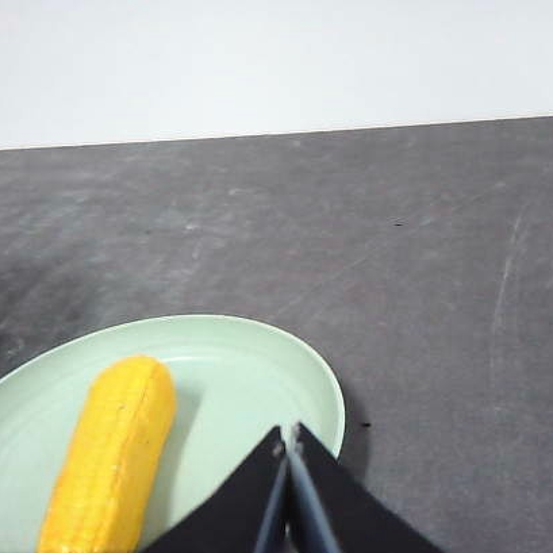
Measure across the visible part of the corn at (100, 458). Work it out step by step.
Real span ~ 3.9 cm
Endpoints: (68, 449), (154, 474)
Span in pixels = sqrt((154 - 68)**2 + (474 - 449)**2) = 90 px
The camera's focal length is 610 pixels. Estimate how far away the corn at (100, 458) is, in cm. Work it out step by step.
Distance from the camera = focal length * real span / span in pixels = 610 * 3.9 / 90 = 26.4 cm
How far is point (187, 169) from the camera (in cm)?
70.0
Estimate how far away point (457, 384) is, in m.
0.33
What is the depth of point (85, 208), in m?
0.63
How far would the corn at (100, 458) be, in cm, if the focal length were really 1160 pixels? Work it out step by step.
Distance from the camera = focal length * real span / span in pixels = 1160 * 3.9 / 90 = 50.3 cm
